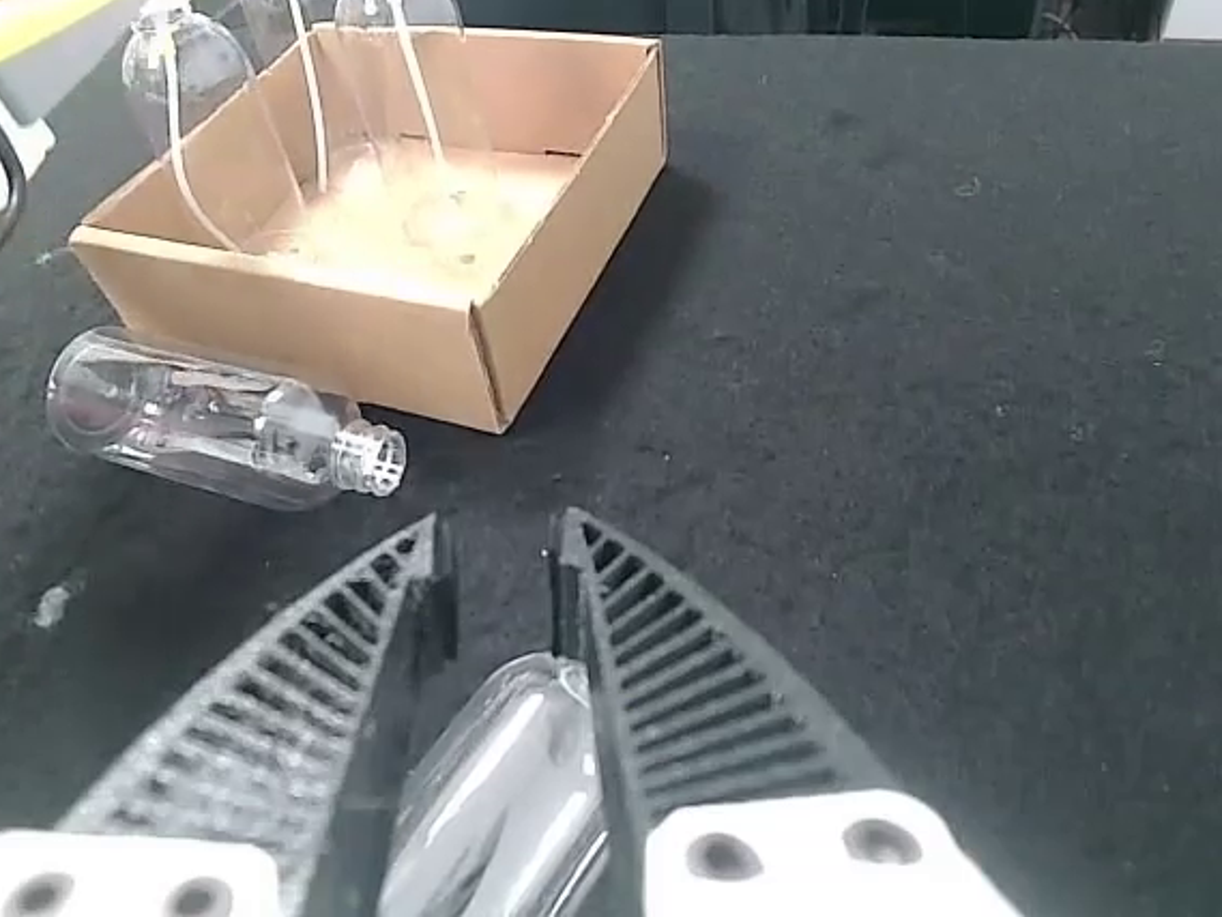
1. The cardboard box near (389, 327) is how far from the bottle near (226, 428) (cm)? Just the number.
5.2
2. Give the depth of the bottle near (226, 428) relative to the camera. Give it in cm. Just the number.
26.4
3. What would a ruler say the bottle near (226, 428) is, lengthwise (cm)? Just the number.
10.7
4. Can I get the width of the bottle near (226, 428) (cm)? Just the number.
3.6
